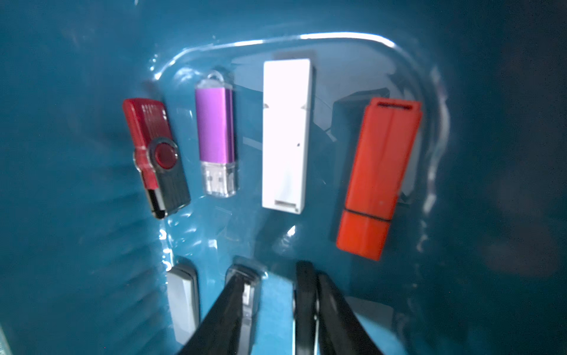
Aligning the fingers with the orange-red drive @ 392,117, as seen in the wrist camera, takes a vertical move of 3 inches up.
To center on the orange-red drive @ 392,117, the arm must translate right.
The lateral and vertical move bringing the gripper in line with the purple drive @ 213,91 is 1 inch left and 3 inches up.
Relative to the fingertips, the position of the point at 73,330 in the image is lower.
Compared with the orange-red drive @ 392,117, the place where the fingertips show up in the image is lower.
